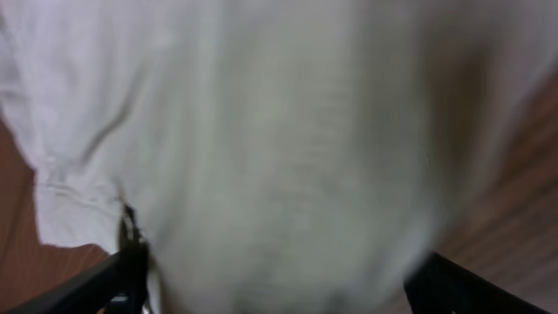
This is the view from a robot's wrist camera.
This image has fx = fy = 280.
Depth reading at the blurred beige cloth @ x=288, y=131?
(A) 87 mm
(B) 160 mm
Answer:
B
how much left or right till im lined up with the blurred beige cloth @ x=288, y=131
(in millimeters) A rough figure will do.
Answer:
right 6 mm
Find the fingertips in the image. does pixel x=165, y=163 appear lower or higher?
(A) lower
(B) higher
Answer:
B
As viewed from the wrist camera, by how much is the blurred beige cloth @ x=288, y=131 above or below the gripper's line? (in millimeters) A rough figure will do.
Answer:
up 17 mm
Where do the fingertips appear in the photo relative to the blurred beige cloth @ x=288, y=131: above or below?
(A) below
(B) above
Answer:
A
